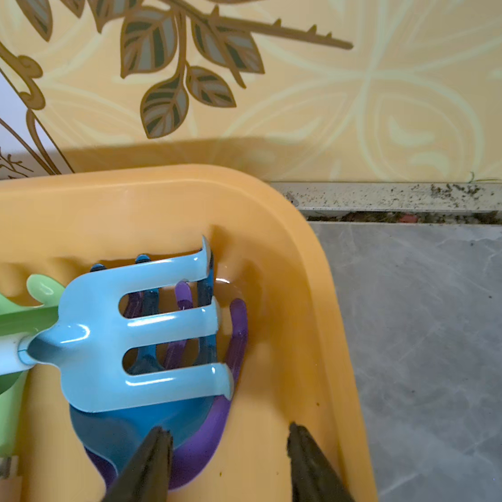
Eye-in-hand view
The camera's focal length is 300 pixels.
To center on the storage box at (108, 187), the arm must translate left.
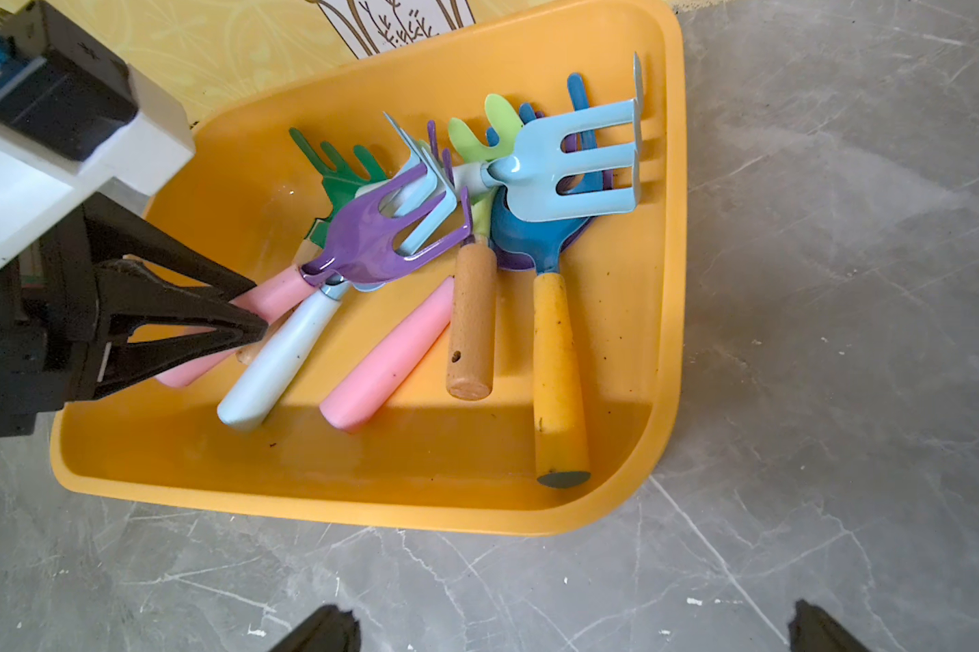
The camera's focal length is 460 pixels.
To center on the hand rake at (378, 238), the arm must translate left.
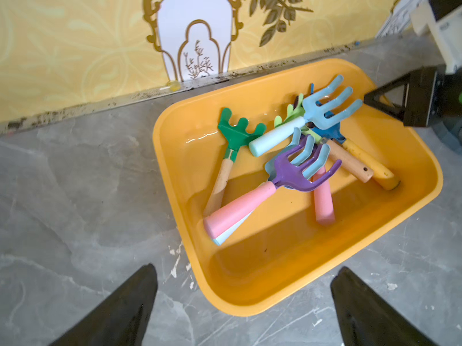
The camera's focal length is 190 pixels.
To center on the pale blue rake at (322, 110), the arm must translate right.
